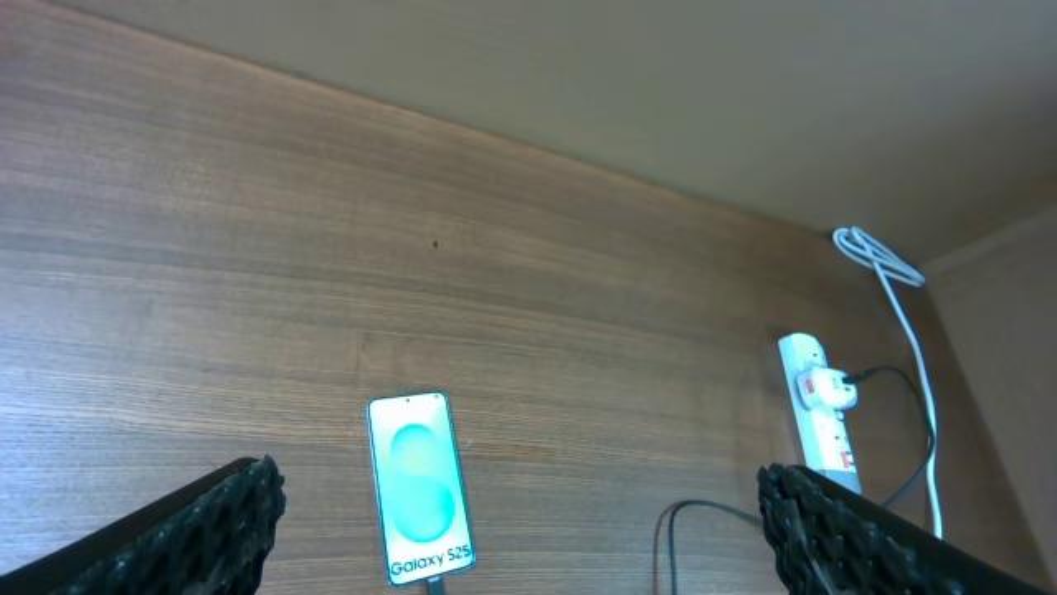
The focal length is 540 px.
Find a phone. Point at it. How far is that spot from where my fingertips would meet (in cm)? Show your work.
Where the fingertips would meet: pixel (524, 488), depth ≈ 9.5 cm
Phone: pixel (423, 514), depth ≈ 42.8 cm
Ahead = object depth - fingertip depth = 42.8 - 9.5 = 33.3 cm
Right of the fingertips ≈ -8.4 cm
Down from the fingertips ≈ 13.9 cm
Distance = sqrt(ahead^2 + right^2 + down^2) = sqrt(33.3^2 + (-8.4)^2 + 13.9^2) = 37.0 cm
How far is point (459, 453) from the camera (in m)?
0.468
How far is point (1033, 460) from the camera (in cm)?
77.4
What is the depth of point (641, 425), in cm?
56.0
